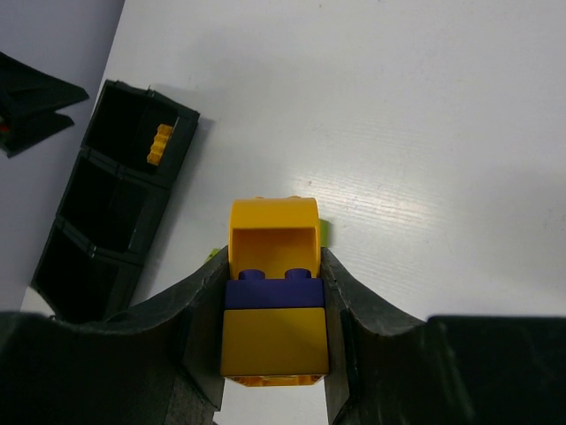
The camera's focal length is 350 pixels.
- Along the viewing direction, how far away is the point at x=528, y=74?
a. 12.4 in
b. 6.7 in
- a. 12.4 in
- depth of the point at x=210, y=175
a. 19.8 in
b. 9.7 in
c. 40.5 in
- a. 19.8 in
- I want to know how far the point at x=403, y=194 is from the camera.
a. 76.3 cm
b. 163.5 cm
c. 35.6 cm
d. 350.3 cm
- c. 35.6 cm
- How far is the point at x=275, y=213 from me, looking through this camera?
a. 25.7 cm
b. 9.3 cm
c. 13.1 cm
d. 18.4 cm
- c. 13.1 cm
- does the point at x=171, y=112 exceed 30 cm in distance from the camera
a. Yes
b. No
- a. Yes
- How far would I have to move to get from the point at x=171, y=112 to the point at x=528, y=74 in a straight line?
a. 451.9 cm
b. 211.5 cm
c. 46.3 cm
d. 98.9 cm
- c. 46.3 cm
